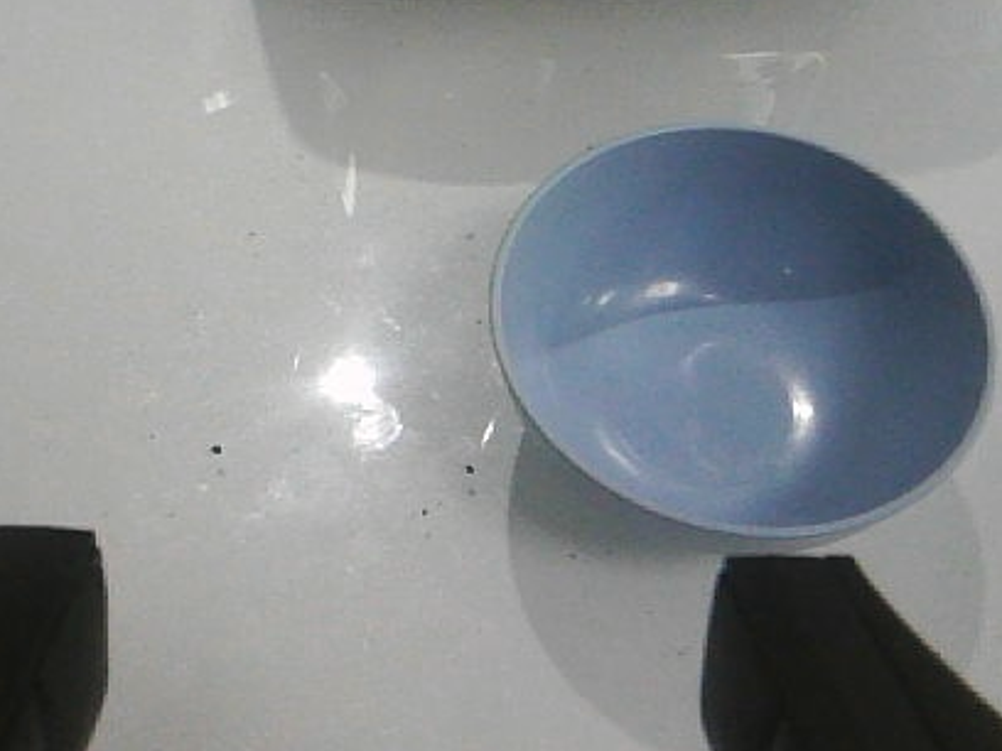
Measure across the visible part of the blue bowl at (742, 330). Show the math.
Physical size ≈ 13.3 cm
Edges: (516, 218), (966, 443)
Size in the image = √((966 - 516)² + (443 - 218)²) = 503 px
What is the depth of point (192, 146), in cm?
43.4
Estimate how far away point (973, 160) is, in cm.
42.6
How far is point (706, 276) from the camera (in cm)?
38.7
